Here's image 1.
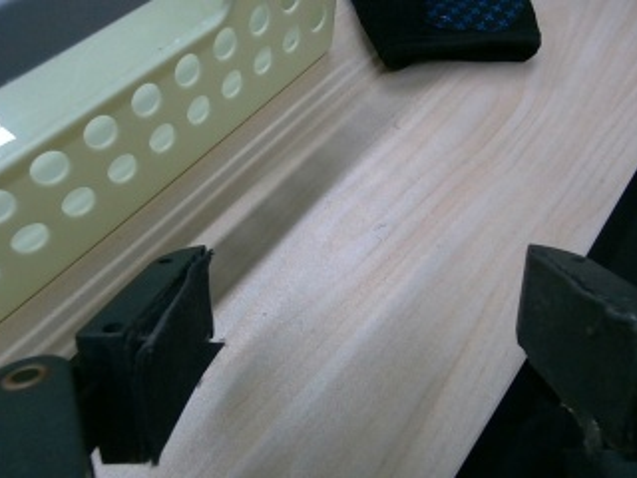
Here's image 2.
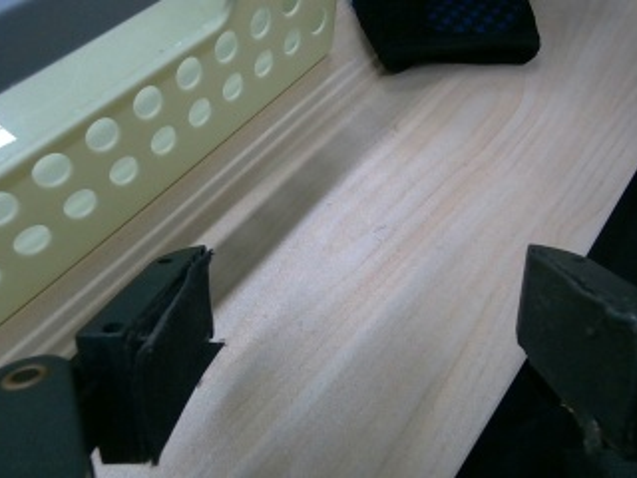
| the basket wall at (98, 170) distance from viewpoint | 12 cm |
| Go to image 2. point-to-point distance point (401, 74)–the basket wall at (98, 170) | 13 cm |
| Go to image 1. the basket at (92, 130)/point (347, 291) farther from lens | point (347, 291) |
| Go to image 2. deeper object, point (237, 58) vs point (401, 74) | point (401, 74) |
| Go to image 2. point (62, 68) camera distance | 18 cm |
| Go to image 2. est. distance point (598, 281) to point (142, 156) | 12 cm |
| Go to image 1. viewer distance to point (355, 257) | 14 cm |
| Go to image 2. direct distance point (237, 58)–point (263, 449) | 11 cm |
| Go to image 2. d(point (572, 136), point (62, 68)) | 21 cm |
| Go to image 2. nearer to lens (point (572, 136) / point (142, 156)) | point (142, 156) |
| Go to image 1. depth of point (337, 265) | 14 cm |
